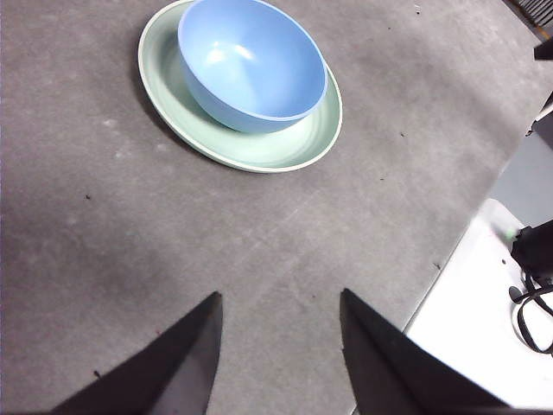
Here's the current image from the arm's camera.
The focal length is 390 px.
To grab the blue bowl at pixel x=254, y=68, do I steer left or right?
left
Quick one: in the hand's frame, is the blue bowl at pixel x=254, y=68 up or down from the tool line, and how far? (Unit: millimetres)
up 64
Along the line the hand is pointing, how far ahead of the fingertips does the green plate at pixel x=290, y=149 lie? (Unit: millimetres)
277
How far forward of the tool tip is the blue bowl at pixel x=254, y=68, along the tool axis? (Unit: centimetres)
32.7
